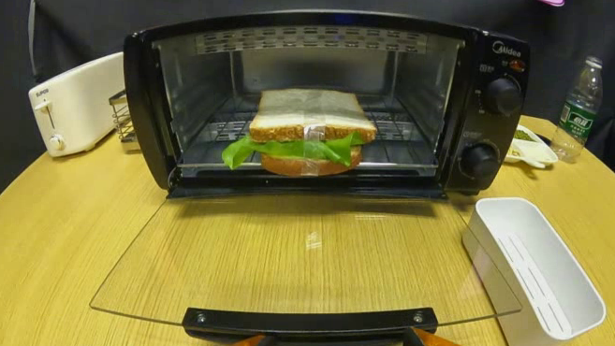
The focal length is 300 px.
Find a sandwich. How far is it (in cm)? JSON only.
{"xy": [313, 128], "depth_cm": 21.7}
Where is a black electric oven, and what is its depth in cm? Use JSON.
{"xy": [433, 77], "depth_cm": 24.5}
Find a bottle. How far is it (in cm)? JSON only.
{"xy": [583, 100], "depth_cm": 31.6}
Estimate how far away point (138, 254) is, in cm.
21.4
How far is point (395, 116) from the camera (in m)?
0.337
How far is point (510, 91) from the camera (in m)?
0.190
